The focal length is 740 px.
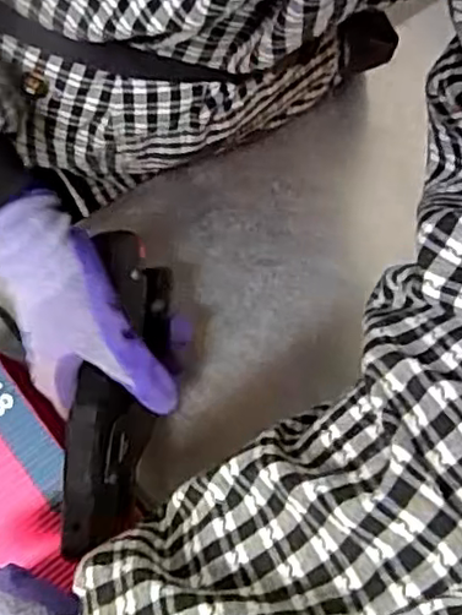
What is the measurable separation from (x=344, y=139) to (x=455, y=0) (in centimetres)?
43.4

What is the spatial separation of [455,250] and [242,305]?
13.80 inches

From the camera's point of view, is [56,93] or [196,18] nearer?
[196,18]

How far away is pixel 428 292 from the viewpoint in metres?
0.219

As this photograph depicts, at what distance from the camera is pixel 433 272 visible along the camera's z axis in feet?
0.717

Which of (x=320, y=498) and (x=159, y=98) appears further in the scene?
(x=159, y=98)

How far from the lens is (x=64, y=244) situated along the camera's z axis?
1.281 feet

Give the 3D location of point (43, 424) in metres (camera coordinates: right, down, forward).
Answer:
(-0.103, 0.065, 0.417)

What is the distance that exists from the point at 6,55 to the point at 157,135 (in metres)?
0.092

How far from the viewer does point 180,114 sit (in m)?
0.438

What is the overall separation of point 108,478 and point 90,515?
0.020 m

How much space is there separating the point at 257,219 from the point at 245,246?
0.080ft

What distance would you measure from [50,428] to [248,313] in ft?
0.637

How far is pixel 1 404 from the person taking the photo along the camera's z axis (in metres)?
0.423

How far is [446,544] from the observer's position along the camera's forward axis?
19.1 cm

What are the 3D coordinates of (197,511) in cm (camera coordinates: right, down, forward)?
(-1.1, 6.8, 24.7)

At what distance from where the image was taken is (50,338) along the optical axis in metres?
0.391

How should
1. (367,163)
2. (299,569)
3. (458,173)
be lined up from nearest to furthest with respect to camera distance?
(299,569), (458,173), (367,163)

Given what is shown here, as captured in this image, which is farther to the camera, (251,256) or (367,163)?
(367,163)

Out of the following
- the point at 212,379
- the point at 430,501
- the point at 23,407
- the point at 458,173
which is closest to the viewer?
the point at 430,501

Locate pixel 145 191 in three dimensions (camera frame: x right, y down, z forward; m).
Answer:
(-0.067, -0.091, 0.587)

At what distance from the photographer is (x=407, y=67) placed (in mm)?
597

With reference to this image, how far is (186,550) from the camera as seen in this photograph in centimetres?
23.6
